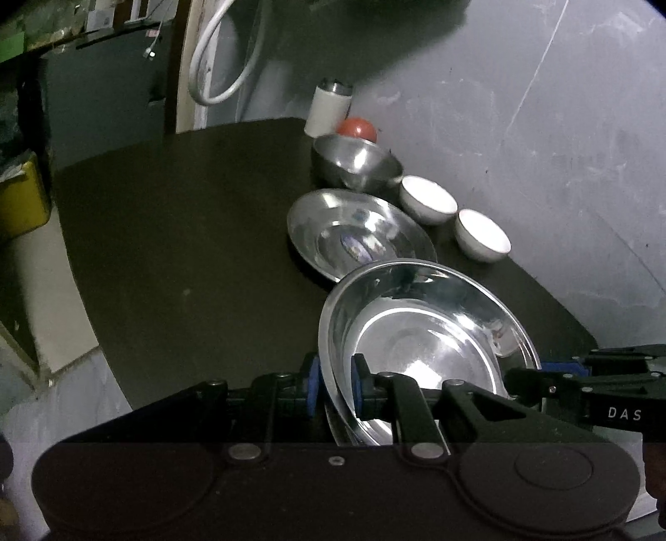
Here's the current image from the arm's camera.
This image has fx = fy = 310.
Say the depth of the white flask seen at (329, 108). A rough figure will do.
The z-distance from the camera to the white flask seen at (329, 108) is 48 cm.
How far from the camera would you say the wide steel plate seen at (425, 333) is? A rough figure will do.
Measured from the camera, the wide steel plate seen at (425, 333) is 20 cm away.
the depth at the red ball seen at (357, 128)? A rough figure will do.
The red ball seen at (357, 128) appears at a camera distance of 46 cm.
How far from the camera would you say the dark table seen at (187, 233) is? A rough figure will do.
From the lens, the dark table seen at (187, 233) is about 28 cm away.
How far does the camera sit from the sticker seen at (357, 247)? A rough figure will do.
The image puts the sticker seen at (357, 247) at a depth of 34 cm.
Is distance camera to the point at (533, 377) smaller than 28 cm?
Yep.
What's the camera's distance to the point at (575, 321)? A rough figure will do.
The distance from the camera to the point at (575, 321) is 38 cm.
How far from the camera would you say the steel bowl seen at (358, 162) is? A rough figure will do.
The range from the camera to the steel bowl seen at (358, 162) is 42 cm.
